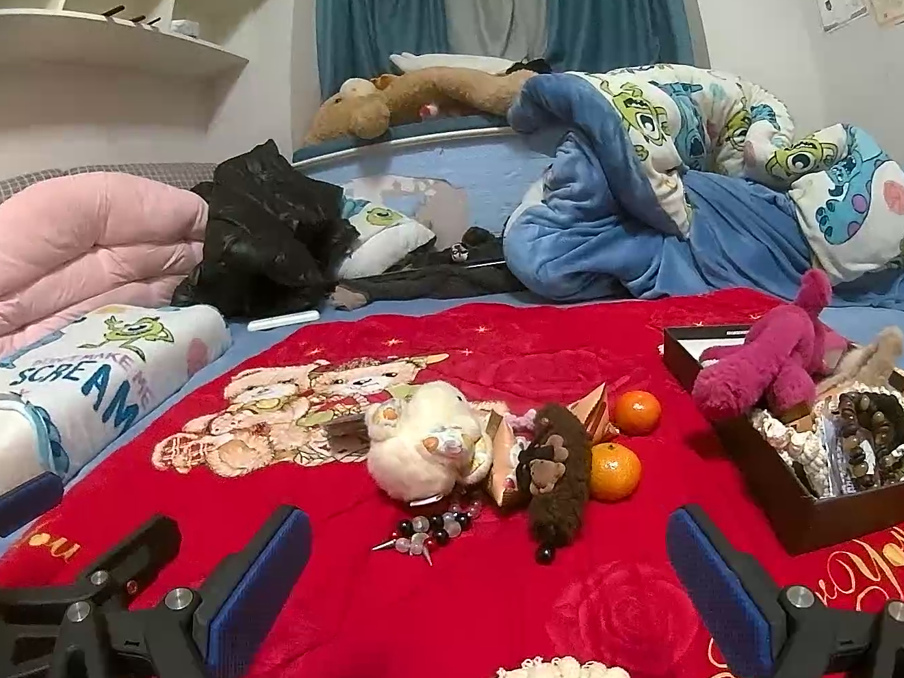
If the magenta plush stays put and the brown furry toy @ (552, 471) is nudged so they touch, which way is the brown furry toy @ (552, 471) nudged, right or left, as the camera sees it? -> right
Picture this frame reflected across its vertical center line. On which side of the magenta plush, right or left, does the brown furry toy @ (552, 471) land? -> right
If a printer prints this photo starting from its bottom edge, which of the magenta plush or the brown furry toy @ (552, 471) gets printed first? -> the brown furry toy
